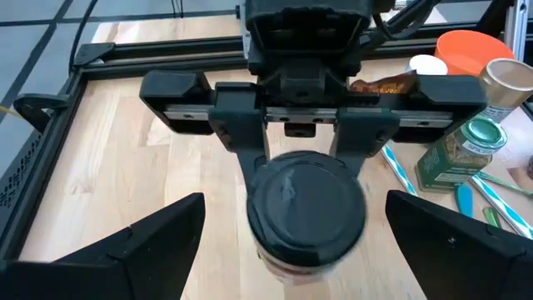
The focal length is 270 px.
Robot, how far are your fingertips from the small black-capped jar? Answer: Approx. 1.7 cm.
